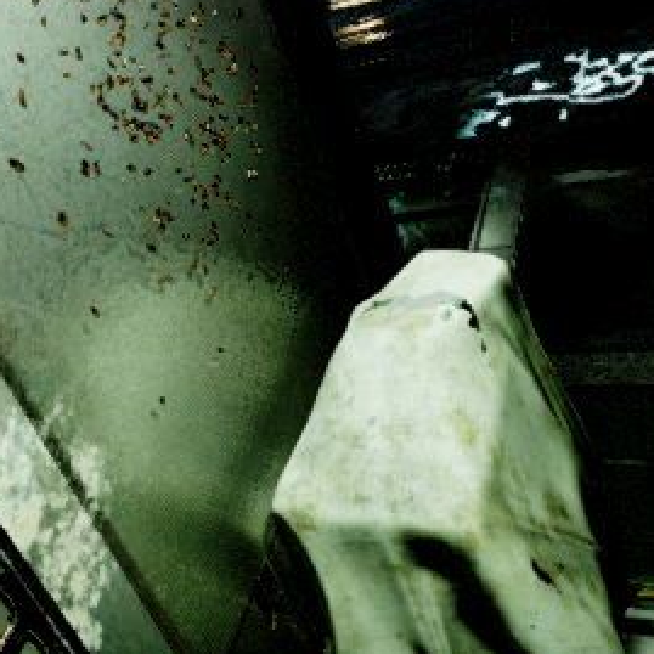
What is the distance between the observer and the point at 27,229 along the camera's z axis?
139 cm

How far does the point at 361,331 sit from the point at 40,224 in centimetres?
78

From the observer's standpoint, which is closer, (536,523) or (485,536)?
(485,536)

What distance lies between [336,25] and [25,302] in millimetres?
10895

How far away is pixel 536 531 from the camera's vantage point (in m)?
1.75

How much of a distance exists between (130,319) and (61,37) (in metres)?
0.62

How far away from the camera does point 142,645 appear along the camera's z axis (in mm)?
1616

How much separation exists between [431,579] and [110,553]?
0.63m

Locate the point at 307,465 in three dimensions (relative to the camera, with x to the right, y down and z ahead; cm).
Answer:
(-6, 29, 176)

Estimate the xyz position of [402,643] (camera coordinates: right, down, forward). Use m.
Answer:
(0.13, 0.63, 1.74)

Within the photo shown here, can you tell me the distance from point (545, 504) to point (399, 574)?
0.40 metres

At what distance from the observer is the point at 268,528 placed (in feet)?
7.17

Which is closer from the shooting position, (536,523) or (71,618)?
(71,618)

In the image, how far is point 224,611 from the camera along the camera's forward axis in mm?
1959

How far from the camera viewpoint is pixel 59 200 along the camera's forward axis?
1475mm

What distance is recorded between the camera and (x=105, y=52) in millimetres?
1629

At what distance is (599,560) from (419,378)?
1.92ft

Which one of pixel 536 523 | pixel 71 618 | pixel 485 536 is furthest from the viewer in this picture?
pixel 536 523

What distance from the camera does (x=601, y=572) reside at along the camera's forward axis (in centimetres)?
190

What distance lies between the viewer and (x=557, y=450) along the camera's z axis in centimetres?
206

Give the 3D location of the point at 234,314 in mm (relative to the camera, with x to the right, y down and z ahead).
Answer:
(-261, -43, 2087)

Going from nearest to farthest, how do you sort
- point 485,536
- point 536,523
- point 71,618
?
point 71,618
point 485,536
point 536,523
